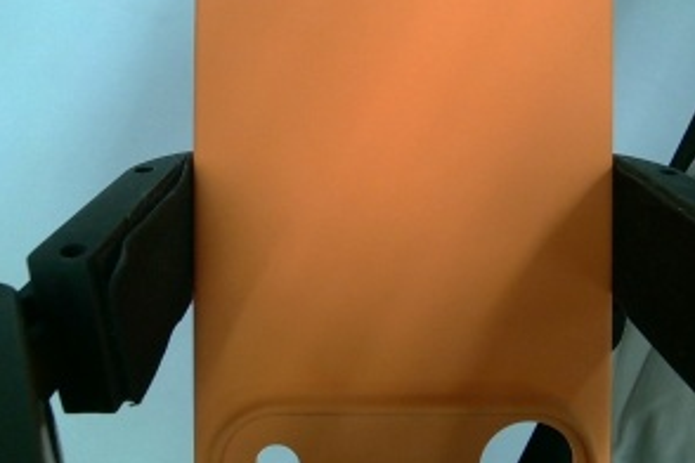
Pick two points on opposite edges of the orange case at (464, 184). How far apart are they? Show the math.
Physical span ≈ 6.8 cm
Edges: (199, 184), (608, 184)
Span in pixels = 608 − 199 = 409 px
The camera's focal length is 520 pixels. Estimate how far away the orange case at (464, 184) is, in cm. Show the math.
Depth = focal length × physical span / span in pixels = 520 × 6.8 / 409 = 8.6 cm
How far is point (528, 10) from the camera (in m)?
0.085
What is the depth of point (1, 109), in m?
0.206
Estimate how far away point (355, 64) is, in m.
0.084
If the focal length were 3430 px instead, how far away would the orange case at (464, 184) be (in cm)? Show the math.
Depth = focal length × physical span / span in pixels = 3430 × 6.8 / 409 = 57.0 cm
